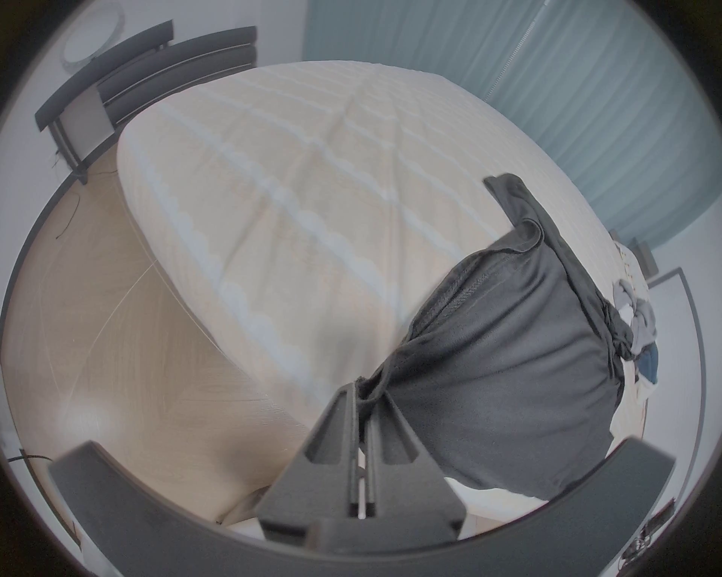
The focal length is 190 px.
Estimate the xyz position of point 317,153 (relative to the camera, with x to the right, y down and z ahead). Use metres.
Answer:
(-0.042, -0.134, 0.167)

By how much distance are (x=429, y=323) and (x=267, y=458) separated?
564 mm

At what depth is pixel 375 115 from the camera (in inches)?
8.81

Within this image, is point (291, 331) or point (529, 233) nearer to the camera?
point (291, 331)

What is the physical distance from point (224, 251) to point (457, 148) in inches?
13.35

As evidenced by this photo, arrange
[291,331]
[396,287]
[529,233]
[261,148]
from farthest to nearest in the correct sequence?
[529,233] → [261,148] → [396,287] → [291,331]

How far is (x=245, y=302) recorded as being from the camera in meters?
0.112

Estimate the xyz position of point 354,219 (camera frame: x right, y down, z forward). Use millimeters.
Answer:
(-5, -54, 148)

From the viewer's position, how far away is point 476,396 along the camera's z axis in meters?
0.126

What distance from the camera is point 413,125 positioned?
0.239m

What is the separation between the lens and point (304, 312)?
11.7 centimetres

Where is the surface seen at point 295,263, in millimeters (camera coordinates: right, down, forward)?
(-43, -17, 126)

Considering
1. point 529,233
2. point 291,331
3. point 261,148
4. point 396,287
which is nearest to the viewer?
point 291,331

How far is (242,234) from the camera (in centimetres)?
12.4

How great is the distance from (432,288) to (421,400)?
8.0 cm

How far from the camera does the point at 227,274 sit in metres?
0.114

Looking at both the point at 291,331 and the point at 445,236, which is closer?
the point at 291,331

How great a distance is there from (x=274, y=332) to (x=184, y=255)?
95mm

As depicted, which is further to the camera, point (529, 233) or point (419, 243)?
point (529, 233)

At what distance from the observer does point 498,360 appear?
5.44 inches

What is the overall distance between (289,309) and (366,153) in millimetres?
180

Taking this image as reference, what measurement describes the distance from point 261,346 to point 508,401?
20.1 centimetres

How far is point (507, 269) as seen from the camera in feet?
0.530
